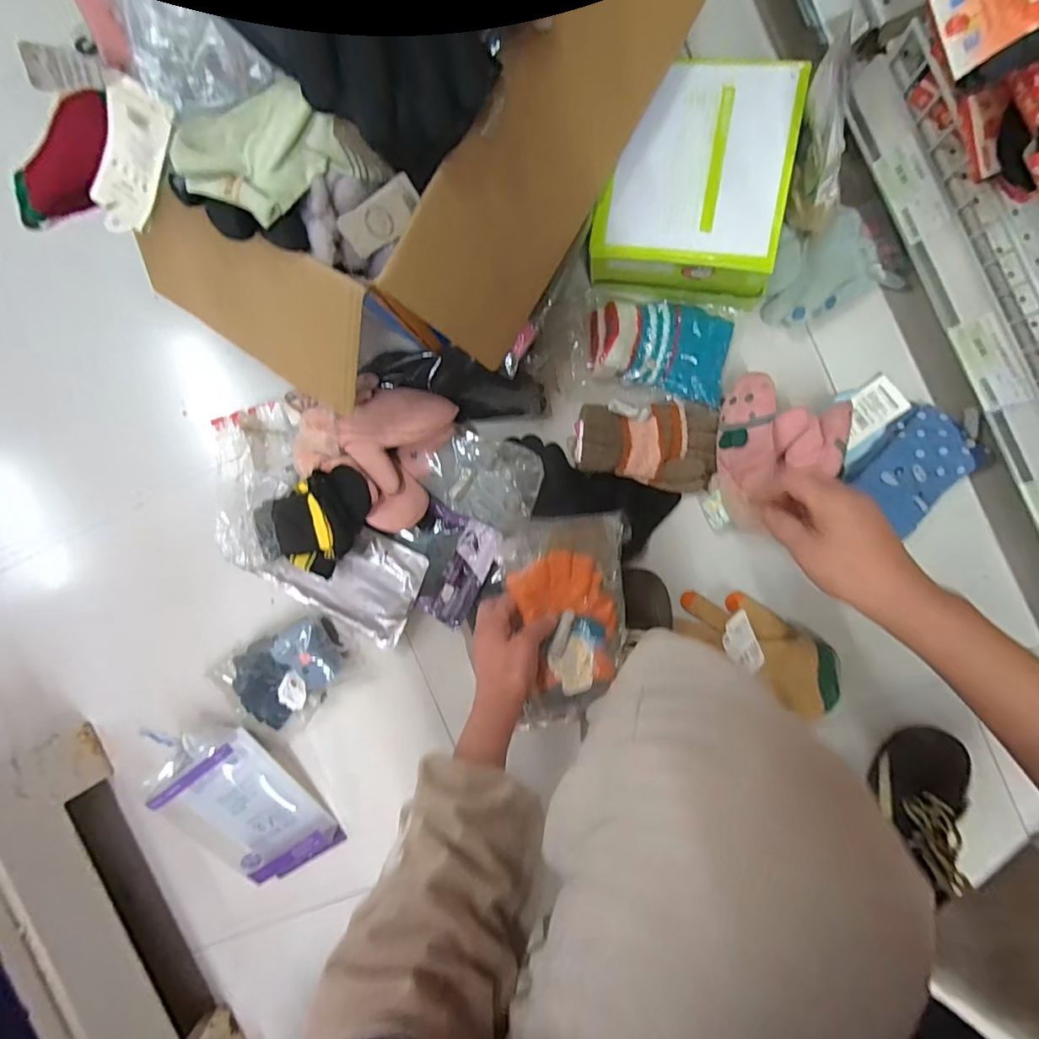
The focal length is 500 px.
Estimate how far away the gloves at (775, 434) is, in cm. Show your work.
Edges: (718, 432), (850, 432)
Actual size ≈ 14.3 cm
Apparent size = 850 − 718 = 132 px
Depth = focal length × actual size / apparent size = 500 × 14.3 / 132 = 54.2 cm
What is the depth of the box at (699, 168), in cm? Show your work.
Edges: (714, 60), (671, 299)
Actual size ≈ 25.8 cm
Apparent size = √((714 − 671)² + (299 − 60)²) = 243 px
Depth = focal length × actual size / apparent size = 500 × 25.8 / 243 = 53.1 cm
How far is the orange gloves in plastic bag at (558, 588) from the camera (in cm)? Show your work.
Edges: (558, 518), (575, 714)
Actual size ≈ 20.1 cm
Apparent size = √((575 − 558)² + (714 − 518)²) = 197 px
Depth = focal length × actual size / apparent size = 500 × 20.1 / 197 = 51.0 cm
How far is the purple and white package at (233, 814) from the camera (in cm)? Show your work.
Edges: (174, 741), (327, 851)
Actual size ≈ 24.0 cm
Apparent size = √((327 − 174)² + (851 − 741)²) = 188 px
Depth = focal length × actual size / apparent size = 500 × 24.0 / 188 = 63.8 cm
